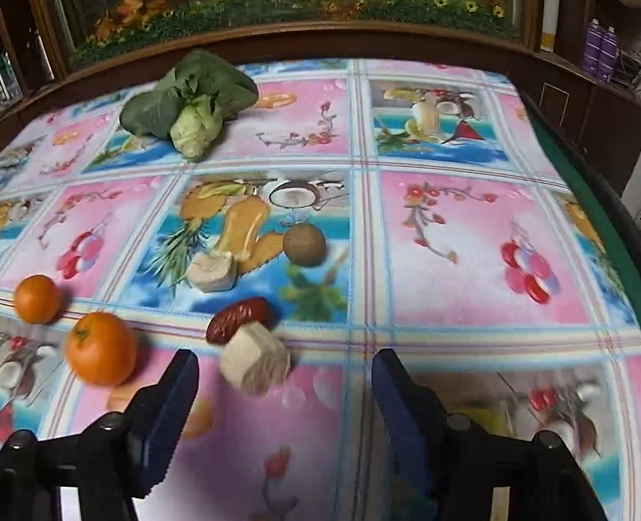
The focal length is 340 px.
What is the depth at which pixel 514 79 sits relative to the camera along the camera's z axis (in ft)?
2.932

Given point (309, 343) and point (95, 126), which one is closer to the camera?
point (309, 343)

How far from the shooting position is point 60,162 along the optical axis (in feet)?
0.985

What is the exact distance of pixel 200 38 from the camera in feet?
2.844

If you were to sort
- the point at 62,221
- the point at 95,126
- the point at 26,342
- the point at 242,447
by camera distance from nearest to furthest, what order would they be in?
the point at 242,447, the point at 26,342, the point at 62,221, the point at 95,126

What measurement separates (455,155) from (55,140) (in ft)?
1.610

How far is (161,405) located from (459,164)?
0.257 meters

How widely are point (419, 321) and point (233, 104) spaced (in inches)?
9.58

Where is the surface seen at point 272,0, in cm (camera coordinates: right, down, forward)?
(-13.0, -87.3, 86.5)

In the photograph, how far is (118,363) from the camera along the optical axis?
118mm

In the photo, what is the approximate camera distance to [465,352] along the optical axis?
14.0cm

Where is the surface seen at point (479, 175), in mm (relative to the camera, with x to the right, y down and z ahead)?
(126, -66, 236)

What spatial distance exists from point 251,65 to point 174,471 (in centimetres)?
41.7

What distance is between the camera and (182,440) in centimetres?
11.5

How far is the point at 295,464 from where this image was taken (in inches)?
4.35

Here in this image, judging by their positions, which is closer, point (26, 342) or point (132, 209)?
point (26, 342)

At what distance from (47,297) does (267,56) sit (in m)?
1.040

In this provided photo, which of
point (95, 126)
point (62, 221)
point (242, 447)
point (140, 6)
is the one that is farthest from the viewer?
point (140, 6)

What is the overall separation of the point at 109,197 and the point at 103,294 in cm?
11.1

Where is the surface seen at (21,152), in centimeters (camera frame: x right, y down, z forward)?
(-45.1, -17.4, 34.1)

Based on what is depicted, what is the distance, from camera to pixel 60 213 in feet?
0.746

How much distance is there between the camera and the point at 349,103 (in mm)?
302

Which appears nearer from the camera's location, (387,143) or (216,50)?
(387,143)
